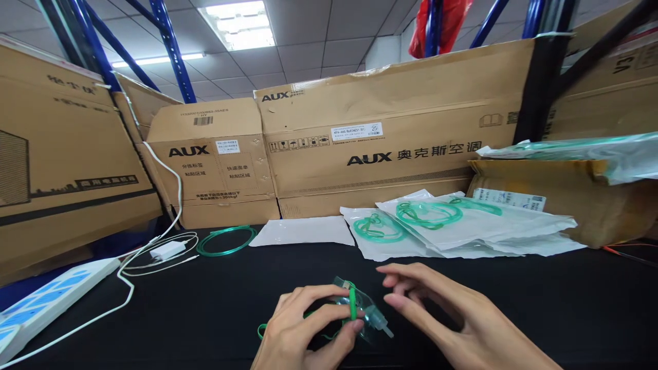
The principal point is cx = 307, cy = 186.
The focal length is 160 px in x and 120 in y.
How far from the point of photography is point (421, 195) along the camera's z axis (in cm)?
50.1

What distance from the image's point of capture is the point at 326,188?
0.50 metres

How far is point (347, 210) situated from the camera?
524 mm

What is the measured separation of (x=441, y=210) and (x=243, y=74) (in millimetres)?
2955

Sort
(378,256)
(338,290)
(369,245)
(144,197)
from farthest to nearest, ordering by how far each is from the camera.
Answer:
(144,197), (369,245), (378,256), (338,290)

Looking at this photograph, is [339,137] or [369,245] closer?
[369,245]

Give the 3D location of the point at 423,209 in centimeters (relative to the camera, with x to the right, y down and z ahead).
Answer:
(31.3, 8.4, 43.7)

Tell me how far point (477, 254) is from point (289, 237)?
37.9 centimetres

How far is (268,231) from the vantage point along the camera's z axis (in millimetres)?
470

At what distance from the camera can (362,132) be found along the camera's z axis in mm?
462

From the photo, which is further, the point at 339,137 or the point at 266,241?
the point at 339,137

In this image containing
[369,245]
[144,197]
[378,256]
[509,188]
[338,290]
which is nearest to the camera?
[338,290]

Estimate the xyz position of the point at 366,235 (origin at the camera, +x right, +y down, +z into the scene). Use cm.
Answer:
(14.5, 16.3, 40.1)

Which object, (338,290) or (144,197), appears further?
(144,197)

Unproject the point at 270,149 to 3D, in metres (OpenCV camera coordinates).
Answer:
(-0.113, -0.147, 0.493)

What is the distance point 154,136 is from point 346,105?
0.59m

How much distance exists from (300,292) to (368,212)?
38.9cm

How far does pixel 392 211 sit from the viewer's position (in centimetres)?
47.1

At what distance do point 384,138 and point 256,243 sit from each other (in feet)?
1.67

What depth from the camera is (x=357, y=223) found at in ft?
1.50

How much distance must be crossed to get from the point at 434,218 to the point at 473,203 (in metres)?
0.15

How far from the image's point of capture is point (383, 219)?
18.25 inches

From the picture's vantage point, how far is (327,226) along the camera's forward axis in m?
0.47
